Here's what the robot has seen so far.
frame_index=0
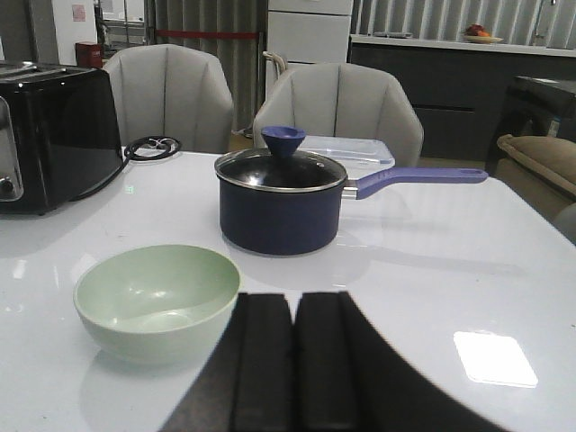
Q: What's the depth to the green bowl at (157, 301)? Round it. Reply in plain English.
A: It's about 45 cm away.
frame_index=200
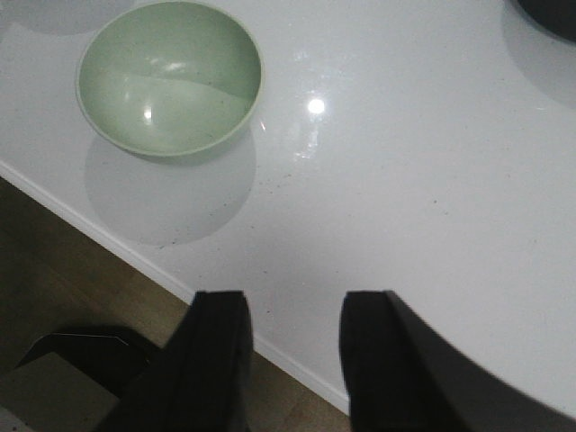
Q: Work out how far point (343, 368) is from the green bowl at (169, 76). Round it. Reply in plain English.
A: Around 32 cm.
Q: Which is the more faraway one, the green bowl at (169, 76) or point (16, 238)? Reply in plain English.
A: Point (16, 238) lies farther out.
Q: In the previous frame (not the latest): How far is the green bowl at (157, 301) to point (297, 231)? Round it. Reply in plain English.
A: Roughly 18 cm.
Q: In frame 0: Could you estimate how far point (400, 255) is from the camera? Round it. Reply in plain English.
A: It's 56 cm away.
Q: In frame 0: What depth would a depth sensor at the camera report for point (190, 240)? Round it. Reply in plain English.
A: Roughly 57 cm from the viewpoint.
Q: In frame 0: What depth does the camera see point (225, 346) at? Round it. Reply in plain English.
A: Point (225, 346) sits about 9 cm away.
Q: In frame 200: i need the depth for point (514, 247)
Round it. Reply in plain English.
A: 35 cm.
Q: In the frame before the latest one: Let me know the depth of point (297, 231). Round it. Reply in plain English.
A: About 53 cm from the camera.
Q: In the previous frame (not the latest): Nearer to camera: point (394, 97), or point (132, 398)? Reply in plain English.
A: Point (132, 398), it seems.
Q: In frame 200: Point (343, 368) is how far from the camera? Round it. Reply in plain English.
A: Roughly 10 cm from the viewpoint.
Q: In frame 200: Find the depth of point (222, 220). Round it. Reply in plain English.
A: Maybe 35 cm.
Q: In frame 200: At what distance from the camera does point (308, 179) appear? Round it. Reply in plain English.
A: Approximately 36 cm.
